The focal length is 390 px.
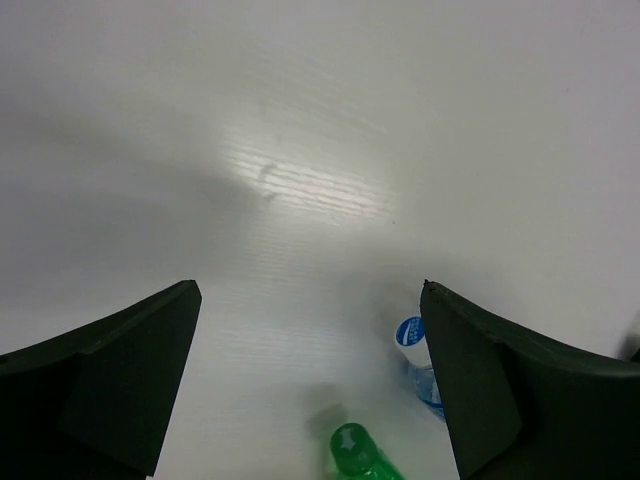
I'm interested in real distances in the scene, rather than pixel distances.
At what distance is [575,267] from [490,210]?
0.136 metres

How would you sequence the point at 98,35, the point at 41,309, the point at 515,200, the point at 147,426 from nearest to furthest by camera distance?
1. the point at 147,426
2. the point at 98,35
3. the point at 41,309
4. the point at 515,200

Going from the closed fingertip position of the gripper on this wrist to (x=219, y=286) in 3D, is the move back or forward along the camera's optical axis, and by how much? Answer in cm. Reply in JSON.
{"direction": "forward", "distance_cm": 9.2}

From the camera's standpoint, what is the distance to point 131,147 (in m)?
0.203

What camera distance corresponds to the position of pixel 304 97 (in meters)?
0.231

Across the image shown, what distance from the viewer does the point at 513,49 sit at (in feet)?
0.918

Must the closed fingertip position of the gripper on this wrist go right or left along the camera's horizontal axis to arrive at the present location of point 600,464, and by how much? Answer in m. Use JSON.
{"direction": "right", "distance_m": 0.048}

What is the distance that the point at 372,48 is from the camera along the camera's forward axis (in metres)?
0.239

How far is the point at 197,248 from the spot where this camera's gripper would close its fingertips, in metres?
0.106

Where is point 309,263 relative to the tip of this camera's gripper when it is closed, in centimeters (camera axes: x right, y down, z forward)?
(-0.3, -0.3, 11.2)

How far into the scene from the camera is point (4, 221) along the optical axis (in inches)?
7.48

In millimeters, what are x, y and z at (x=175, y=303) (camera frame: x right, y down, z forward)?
(-48, 21, 127)

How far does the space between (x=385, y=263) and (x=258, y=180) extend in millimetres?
112

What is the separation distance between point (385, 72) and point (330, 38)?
4.2 cm

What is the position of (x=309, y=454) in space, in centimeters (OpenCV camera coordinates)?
(-1.1, 16.8, 30.6)

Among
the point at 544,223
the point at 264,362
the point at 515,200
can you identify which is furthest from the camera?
the point at 544,223

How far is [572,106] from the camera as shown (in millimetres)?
318

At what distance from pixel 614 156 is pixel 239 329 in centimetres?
36.2

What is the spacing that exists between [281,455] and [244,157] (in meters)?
0.223

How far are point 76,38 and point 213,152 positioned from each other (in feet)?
0.262

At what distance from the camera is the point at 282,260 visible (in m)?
0.253

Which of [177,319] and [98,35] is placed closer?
[177,319]

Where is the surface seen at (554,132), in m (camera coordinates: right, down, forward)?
(0.188, -0.088, 0.317)

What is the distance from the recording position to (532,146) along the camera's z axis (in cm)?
31.2

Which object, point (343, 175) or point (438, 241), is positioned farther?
point (438, 241)

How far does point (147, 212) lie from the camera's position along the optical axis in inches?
8.43

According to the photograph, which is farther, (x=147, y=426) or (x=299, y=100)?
(x=299, y=100)
